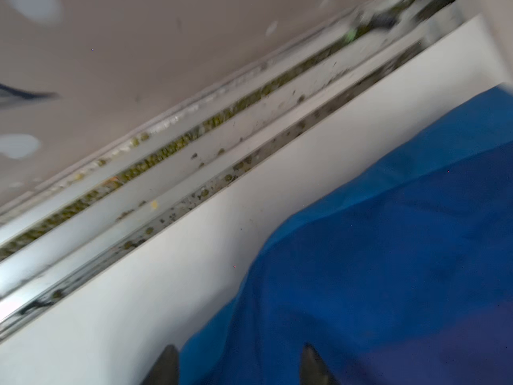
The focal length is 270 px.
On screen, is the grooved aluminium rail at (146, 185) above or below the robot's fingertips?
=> Above.
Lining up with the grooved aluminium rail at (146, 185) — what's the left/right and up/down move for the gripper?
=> 6.3 cm left, 1.1 cm up.
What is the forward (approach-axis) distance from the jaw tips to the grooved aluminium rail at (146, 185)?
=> ~11.8 cm.
